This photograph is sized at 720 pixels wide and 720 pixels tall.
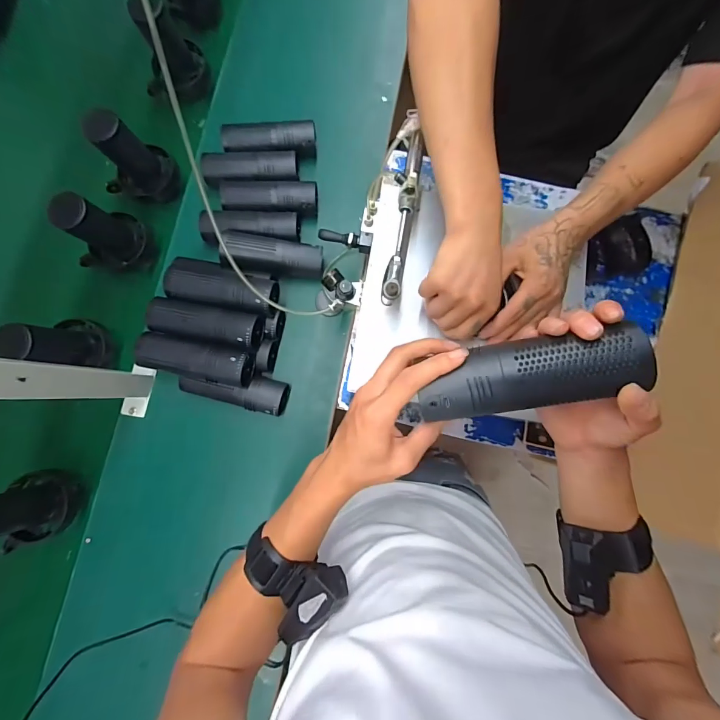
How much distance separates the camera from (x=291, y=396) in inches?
25.36

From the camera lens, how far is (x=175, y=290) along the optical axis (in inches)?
21.08

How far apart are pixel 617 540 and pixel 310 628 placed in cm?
27.4

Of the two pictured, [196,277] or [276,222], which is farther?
[276,222]

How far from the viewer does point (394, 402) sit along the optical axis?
27.9cm

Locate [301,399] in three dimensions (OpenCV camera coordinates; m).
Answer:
(-0.104, 0.067, 0.650)

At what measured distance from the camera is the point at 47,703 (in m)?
0.626

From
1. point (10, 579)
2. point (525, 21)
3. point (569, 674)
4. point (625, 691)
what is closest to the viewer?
point (569, 674)

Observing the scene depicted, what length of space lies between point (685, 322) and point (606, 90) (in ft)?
1.529

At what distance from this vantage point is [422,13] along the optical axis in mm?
345

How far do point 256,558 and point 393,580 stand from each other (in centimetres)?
12.0

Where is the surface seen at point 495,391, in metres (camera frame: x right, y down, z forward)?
(0.100, 0.022, 0.271)

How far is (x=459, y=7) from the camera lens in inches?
13.03

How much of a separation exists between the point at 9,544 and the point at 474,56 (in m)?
0.881

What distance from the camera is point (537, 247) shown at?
43.5cm

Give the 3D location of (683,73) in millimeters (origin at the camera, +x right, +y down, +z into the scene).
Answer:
(433, -384, 464)

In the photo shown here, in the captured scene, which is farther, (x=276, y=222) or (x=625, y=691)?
(x=276, y=222)

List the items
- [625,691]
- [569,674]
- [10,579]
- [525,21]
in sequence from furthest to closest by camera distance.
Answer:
[10,579] > [525,21] > [625,691] > [569,674]

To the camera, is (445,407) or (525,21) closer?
(445,407)

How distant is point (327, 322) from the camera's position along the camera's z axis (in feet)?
2.085

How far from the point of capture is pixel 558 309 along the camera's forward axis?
0.480 m

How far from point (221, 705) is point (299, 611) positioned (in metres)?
0.074
